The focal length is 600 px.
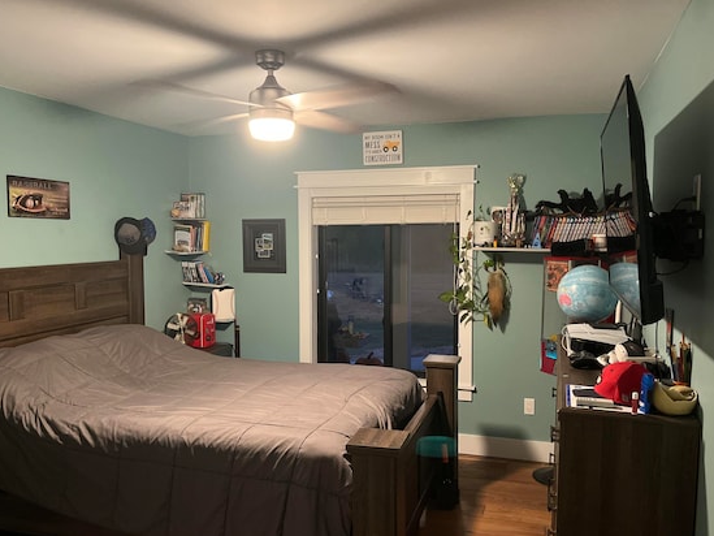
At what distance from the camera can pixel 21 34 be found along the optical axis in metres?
2.46

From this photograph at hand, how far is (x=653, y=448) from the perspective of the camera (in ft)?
6.05

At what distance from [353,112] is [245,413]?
7.13 ft

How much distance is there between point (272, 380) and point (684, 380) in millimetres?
2098

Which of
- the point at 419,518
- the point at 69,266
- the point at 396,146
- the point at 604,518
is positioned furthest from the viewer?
the point at 396,146

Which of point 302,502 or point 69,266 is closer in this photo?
point 302,502

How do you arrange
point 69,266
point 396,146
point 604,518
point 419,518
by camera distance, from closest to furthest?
point 604,518, point 419,518, point 69,266, point 396,146

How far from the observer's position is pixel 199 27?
7.76 ft

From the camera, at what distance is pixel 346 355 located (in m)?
4.95

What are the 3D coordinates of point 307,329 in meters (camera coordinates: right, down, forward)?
(-0.39, 0.49, 4.68)

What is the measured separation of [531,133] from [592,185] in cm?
54

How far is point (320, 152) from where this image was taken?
4.58 meters

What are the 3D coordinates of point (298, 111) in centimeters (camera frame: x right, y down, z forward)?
(-28, -74, 285)

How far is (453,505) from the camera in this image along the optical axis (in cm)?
351

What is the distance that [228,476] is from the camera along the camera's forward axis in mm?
2368

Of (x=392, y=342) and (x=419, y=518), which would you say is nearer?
(x=419, y=518)

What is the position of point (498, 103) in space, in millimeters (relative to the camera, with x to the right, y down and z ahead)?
(873, -1012, 3727)

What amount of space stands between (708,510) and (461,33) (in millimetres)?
1886

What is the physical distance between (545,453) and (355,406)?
207 centimetres

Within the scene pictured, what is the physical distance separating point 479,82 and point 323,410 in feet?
6.20

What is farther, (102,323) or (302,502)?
(102,323)

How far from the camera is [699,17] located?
2.01 metres

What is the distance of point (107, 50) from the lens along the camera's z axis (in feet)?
8.68
